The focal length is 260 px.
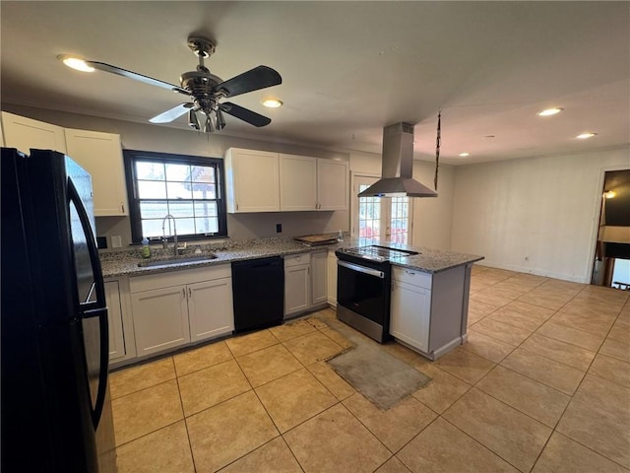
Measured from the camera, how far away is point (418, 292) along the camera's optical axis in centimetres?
243

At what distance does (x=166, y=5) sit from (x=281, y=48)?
603mm

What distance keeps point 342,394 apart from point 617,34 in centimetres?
281

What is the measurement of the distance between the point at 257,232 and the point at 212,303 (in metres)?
1.20

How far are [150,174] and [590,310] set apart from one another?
583 centimetres

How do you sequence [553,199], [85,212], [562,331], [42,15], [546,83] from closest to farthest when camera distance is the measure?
1. [85,212]
2. [42,15]
3. [546,83]
4. [562,331]
5. [553,199]

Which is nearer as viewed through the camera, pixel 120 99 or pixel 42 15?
pixel 42 15

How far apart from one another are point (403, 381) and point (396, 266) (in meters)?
1.01

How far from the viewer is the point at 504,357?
2.52 metres

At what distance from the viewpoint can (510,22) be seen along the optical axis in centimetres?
133

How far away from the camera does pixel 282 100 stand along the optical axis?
2342 millimetres

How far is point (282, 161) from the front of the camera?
3.37m

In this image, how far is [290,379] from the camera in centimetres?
221

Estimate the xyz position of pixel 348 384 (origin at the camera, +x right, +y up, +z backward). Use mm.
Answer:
(280, -1220, -2152)

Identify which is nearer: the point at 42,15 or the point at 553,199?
the point at 42,15

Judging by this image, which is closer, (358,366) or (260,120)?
(260,120)

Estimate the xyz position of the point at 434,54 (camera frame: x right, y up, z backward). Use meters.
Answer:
(0.74, 1.12, -1.61)

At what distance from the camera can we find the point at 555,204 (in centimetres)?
491

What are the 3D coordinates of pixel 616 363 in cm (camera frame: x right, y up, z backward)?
(278, -116, -241)

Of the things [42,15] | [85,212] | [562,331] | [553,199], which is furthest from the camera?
[553,199]

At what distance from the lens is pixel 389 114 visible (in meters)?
2.71

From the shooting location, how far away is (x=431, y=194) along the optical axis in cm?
299

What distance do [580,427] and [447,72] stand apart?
8.42 ft
